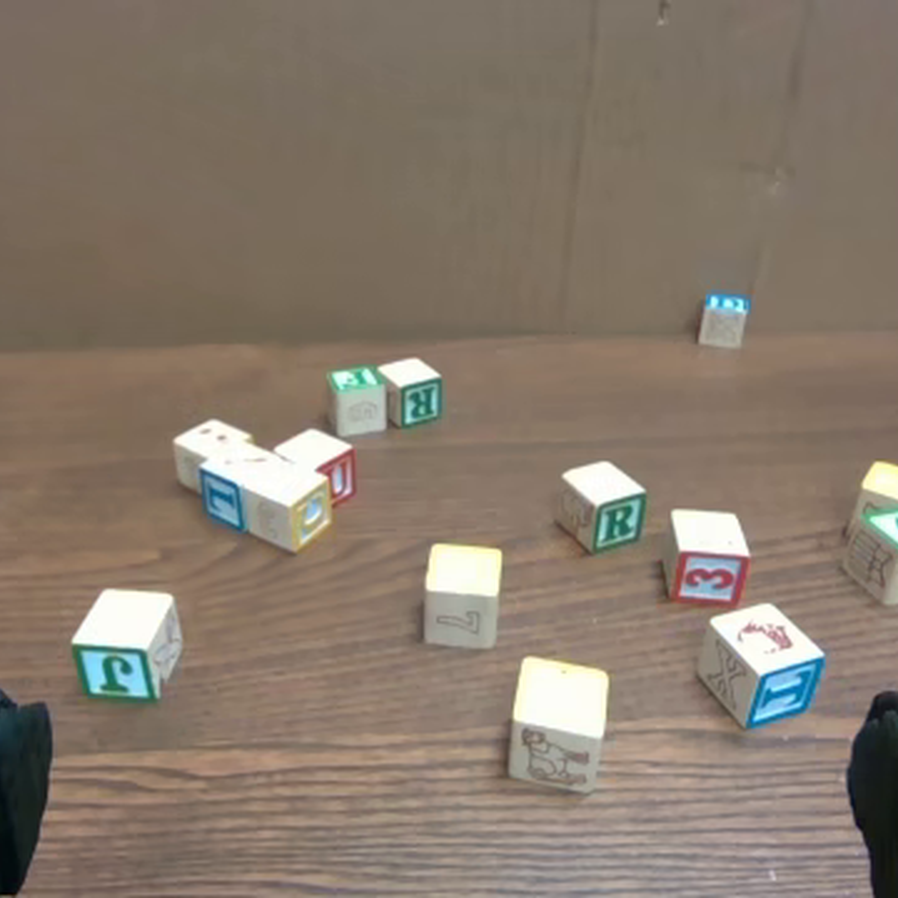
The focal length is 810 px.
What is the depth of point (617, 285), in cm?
61.8
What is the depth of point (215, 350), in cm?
60.5
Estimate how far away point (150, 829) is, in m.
0.267
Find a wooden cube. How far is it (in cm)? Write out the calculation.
Pixel: (130, 637)
Endpoints: (73, 644), (180, 644)
Size in pixels = 180 - 73 = 107 px
Actual size ≈ 4.1 cm
Distance from the camera = focal length × actual size / size in pixels = 810 × 4.1 / 107 = 31.0 cm
